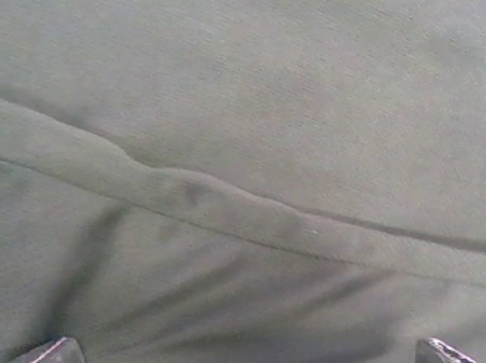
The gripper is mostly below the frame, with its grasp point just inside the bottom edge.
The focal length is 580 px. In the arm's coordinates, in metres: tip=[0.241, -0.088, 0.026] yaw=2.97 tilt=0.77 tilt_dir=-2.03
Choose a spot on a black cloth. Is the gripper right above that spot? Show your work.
Black cloth: pixel (245, 143)
Going straight down, the gripper lands at: (232, 335)
Gap right in the image ≈ 0.004 m
Gap up in the image ≈ 0.053 m
Image right, in the arm's axes = (cos(yaw), sin(yaw)) = (cos(2.97), sin(2.97)) = (-0.985, 0.171)
Image up, in the arm's axes = (-sin(yaw), cos(yaw)) = (-0.171, -0.985)
Move = gap right × image right + gap up × image up = 0.004 × (-0.985, 0.171) + 0.053 × (-0.171, -0.985) = (-0.013, -0.052) m
Goal = tip + move = (0.241, -0.088) + (-0.013, -0.052) = (0.228, -0.140) m
Distance to move = √((-0.013)² + (-0.052)²) = 0.054 m
Lined up (within 0.02 m)? 0.054 ≥ 0.02, so no
